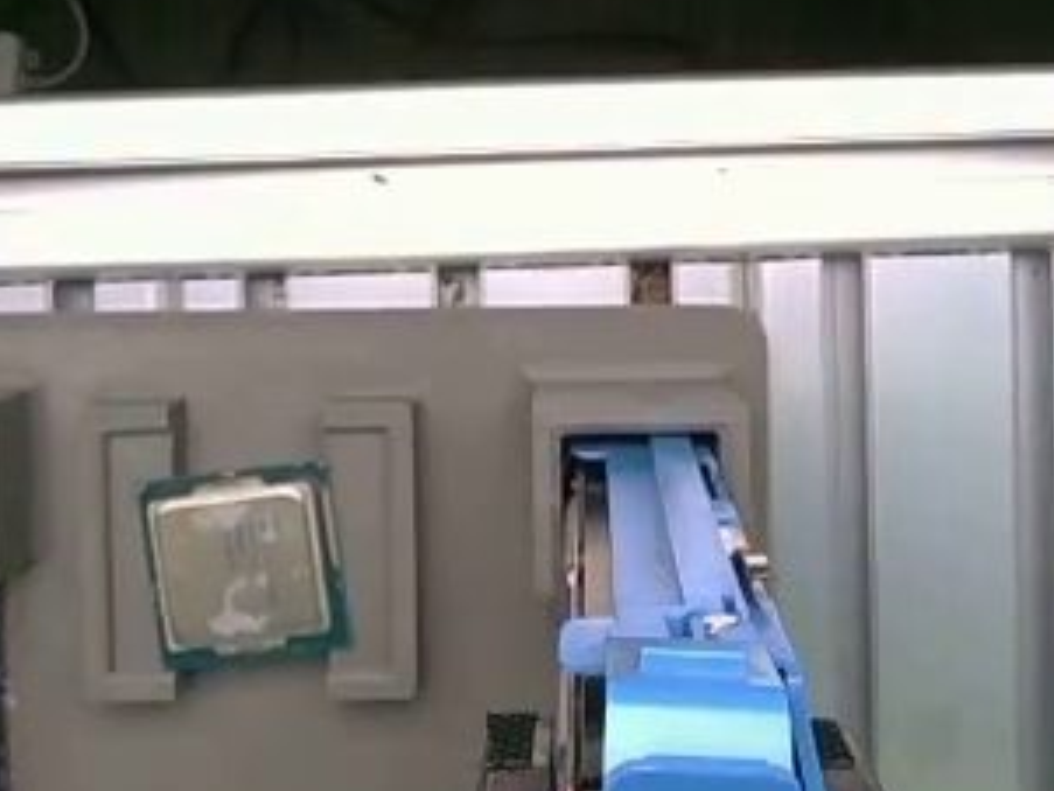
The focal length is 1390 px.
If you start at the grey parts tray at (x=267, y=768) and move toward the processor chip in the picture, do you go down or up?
Up.
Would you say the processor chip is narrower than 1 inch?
No.
